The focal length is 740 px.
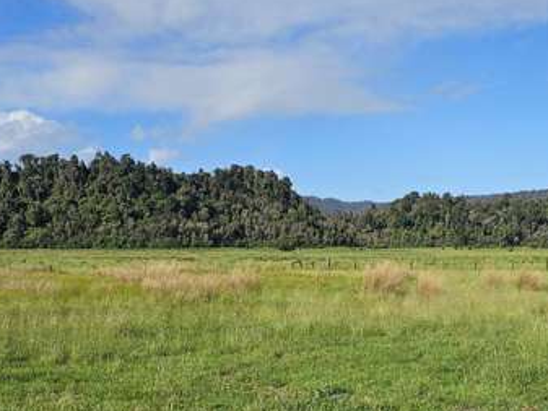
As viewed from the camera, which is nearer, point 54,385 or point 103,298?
point 54,385

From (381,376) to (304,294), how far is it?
11.3m

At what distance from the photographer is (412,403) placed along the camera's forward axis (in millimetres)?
9102

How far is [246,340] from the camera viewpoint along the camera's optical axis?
14.4m

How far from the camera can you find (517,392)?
9.65m

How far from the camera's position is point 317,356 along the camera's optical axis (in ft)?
42.3

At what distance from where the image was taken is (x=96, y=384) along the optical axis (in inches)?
423

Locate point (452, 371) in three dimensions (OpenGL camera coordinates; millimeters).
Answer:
(2838, -2641, -11261)

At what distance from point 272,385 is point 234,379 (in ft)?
2.18

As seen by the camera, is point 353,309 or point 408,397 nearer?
point 408,397

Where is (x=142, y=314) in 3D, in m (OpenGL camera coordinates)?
(-3.06, -2.61, -17.71)

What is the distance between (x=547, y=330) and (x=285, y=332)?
18.0 feet

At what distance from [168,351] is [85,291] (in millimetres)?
9867

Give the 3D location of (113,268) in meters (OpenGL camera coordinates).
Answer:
(-7.43, -3.09, -35.71)

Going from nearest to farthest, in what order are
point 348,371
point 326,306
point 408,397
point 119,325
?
point 408,397 → point 348,371 → point 119,325 → point 326,306

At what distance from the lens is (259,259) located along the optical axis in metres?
73.9

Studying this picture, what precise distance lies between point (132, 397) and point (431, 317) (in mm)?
9098

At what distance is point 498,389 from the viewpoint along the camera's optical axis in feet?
32.1

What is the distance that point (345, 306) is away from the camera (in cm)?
1927

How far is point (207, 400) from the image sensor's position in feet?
31.1

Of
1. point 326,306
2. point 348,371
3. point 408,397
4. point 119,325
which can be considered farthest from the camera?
point 326,306

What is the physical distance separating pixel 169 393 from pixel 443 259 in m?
66.6

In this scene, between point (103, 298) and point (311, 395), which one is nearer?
point (311, 395)
